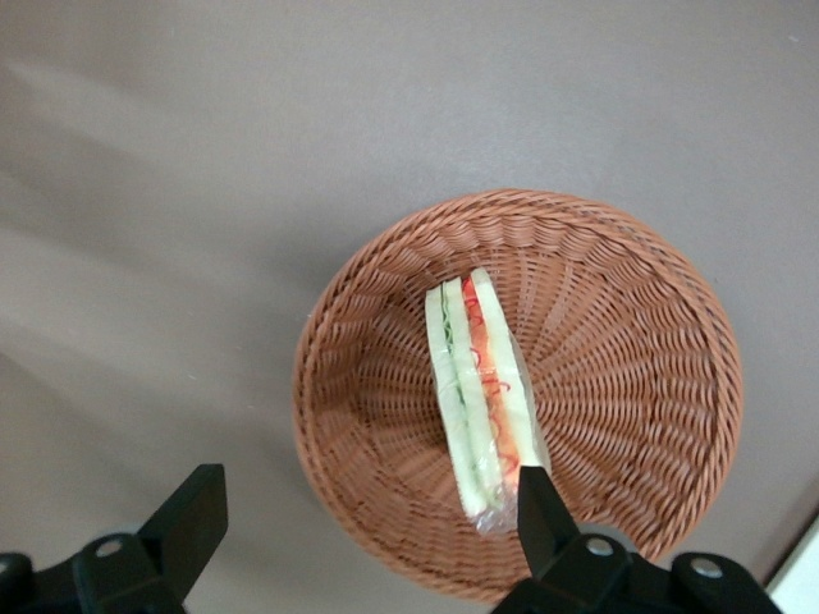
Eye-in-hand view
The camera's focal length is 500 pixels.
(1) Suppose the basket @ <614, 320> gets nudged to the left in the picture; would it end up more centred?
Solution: yes
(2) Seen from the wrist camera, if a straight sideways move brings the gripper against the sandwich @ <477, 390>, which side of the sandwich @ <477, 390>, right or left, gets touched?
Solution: left
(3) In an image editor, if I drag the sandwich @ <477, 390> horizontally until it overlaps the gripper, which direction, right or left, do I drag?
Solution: left
